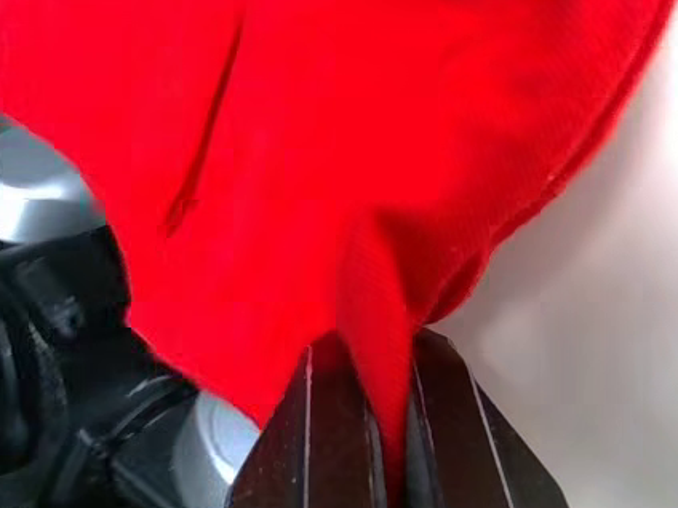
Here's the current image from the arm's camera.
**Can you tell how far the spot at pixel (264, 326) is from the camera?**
11 cm

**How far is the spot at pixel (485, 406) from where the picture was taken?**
7 cm

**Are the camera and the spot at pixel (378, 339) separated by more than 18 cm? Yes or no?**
no

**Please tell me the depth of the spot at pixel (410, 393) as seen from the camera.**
7 cm

